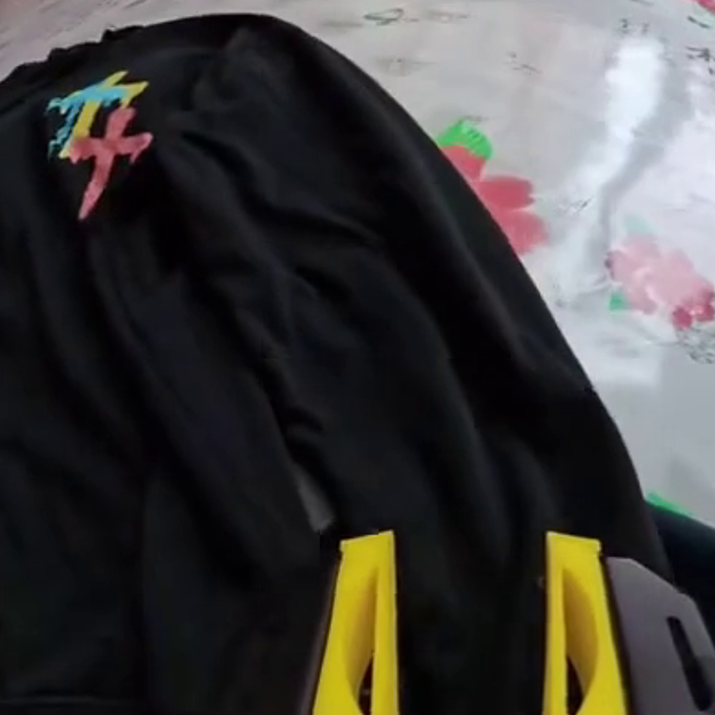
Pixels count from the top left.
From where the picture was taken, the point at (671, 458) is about 249 mm away.
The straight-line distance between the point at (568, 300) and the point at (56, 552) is 323 mm.
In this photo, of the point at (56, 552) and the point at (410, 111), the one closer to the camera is the point at (56, 552).
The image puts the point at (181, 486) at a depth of 242 mm.
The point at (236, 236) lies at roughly 310 mm from the camera.
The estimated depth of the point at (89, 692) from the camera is 194 mm.
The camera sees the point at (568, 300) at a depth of 309 mm.
